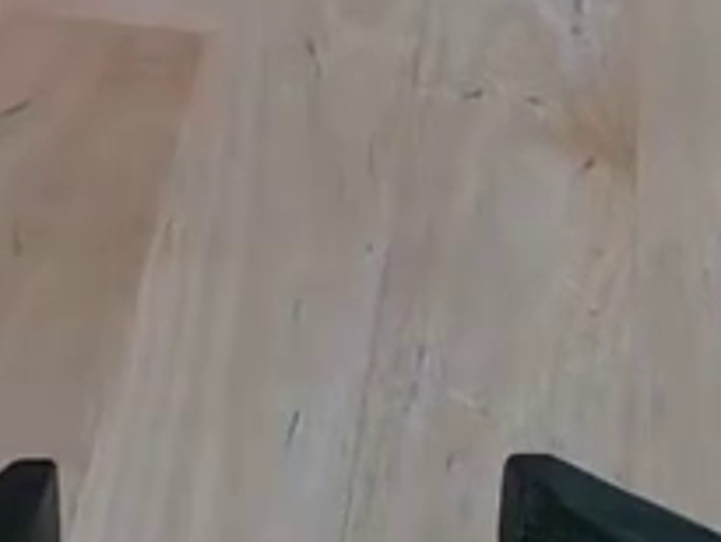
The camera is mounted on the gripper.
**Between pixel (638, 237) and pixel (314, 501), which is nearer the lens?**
pixel (314, 501)

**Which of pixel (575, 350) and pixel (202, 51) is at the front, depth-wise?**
pixel (575, 350)

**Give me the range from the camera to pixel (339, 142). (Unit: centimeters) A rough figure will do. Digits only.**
24

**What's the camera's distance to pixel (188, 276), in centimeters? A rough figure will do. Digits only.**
22

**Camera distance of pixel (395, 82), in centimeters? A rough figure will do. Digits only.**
25

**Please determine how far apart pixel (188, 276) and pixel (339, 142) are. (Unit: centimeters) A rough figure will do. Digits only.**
4

